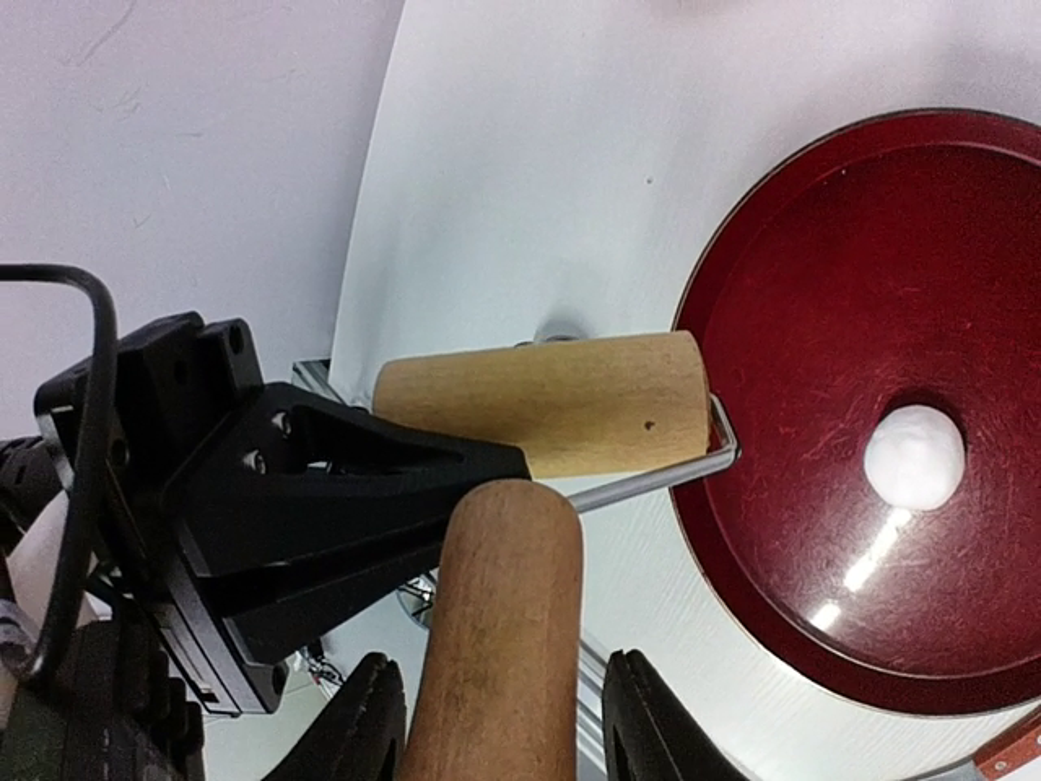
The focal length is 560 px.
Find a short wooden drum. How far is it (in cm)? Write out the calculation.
Location: (545, 409)
Edges: (544, 342), (561, 479)
Apparent size = sqrt((561 - 544)^2 + (479 - 342)^2) = 138 px
True size ≈ 4.0 cm
Distance from the camera = focal length * true size / apparent size = 560 * 4.0 / 138 = 16.2 cm
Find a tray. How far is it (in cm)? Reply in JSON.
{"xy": [781, 326], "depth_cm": 27.4}
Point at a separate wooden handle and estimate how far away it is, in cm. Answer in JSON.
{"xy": [496, 637], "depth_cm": 8.4}
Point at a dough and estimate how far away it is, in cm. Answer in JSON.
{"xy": [914, 458], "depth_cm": 20.6}
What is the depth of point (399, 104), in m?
0.497
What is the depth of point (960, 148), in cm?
18.7
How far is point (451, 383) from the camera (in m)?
0.159
